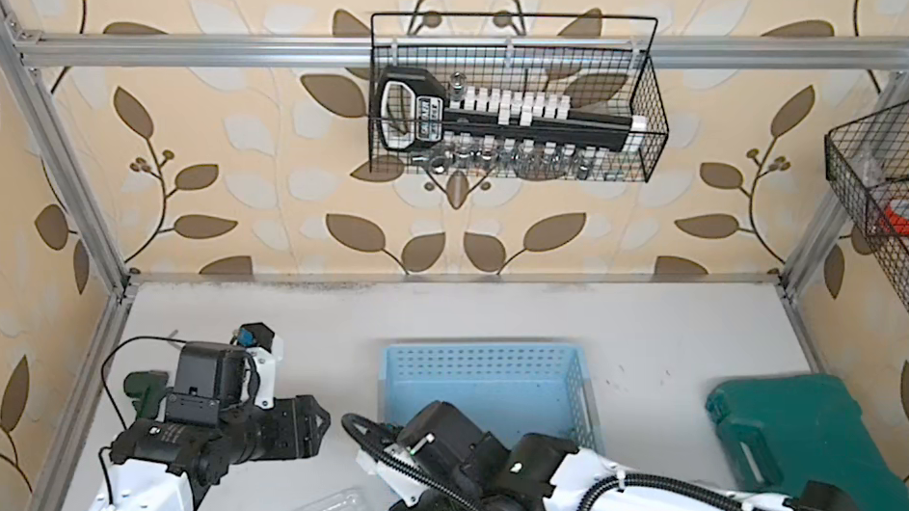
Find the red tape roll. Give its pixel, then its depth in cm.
(903, 217), 82.9 cm
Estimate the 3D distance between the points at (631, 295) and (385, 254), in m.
0.43
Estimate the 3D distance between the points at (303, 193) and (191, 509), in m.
0.68
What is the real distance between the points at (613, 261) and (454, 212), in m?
0.30
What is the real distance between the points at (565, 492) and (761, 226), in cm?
83.8
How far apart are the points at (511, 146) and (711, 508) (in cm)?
54.7
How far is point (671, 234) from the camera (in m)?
1.20
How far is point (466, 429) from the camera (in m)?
0.66
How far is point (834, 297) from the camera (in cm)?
118.1
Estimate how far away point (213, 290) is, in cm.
123.4
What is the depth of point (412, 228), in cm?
119.8
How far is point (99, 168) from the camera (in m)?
1.11
